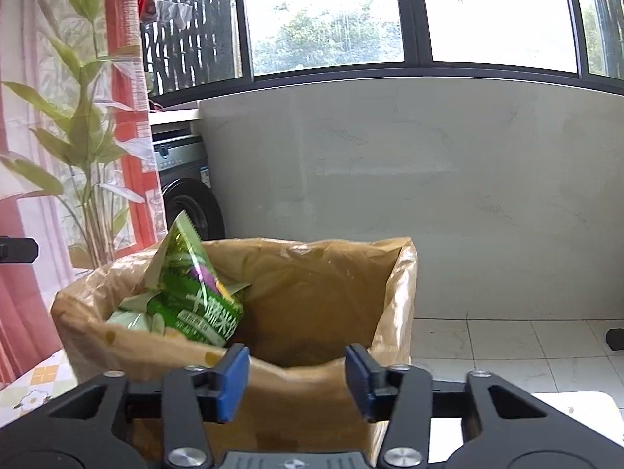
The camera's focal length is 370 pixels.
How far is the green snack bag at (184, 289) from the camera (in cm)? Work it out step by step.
Physical size: about 7.5 cm
Edge pixels: (146, 312), (215, 271)
Apparent size = sqrt((215 - 146)^2 + (312 - 271)^2) = 80 px
Distance from the camera = focal length * physical size / apparent size = 370 * 7.5 / 80 = 34.7 cm
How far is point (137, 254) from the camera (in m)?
0.395
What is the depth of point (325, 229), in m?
1.475
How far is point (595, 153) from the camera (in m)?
1.012
